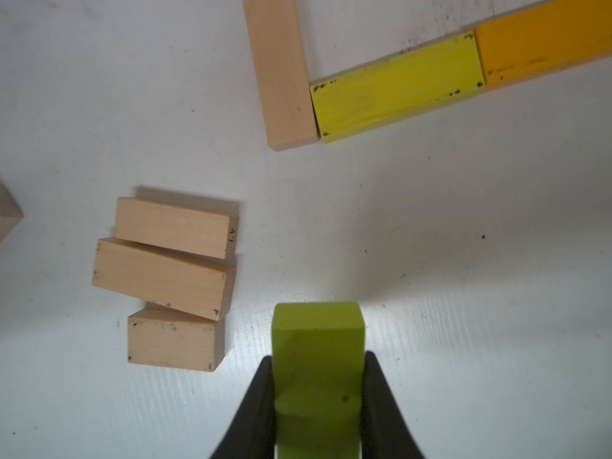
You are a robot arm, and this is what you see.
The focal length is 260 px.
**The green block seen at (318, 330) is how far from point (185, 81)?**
17.6 cm

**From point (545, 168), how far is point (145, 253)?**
25.4 cm

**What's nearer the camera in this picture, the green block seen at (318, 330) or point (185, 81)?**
the green block seen at (318, 330)

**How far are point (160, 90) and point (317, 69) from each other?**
10.7 cm

